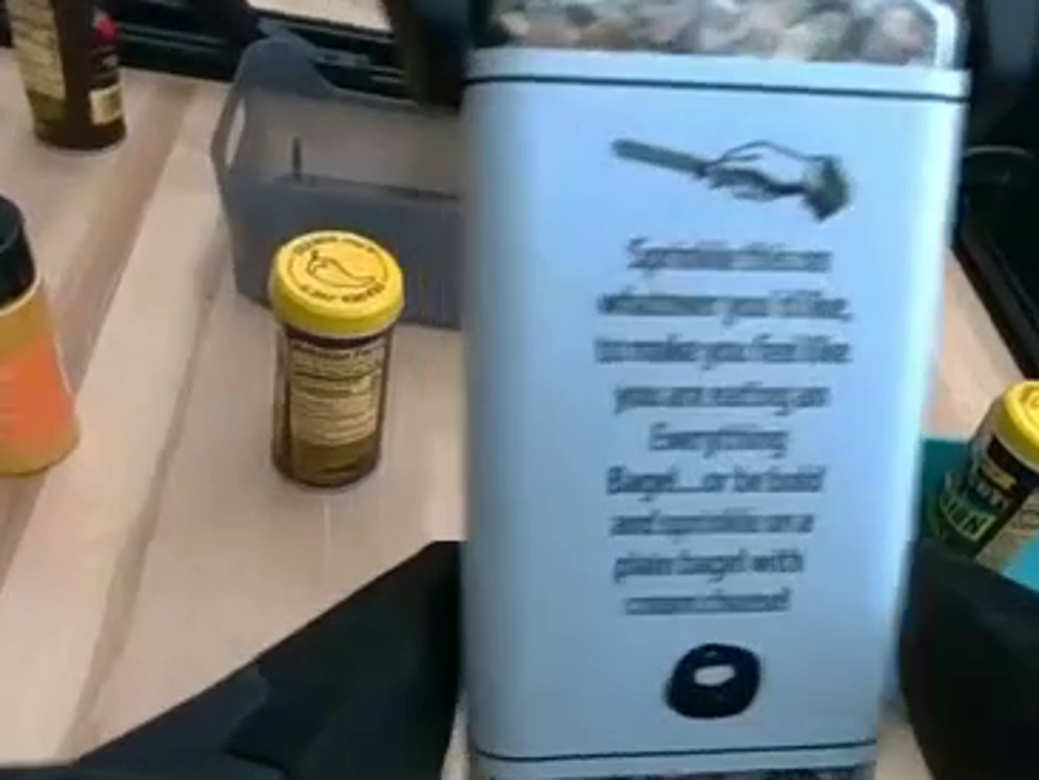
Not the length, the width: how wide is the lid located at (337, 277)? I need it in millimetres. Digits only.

48

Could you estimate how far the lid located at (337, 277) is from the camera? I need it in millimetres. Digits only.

342

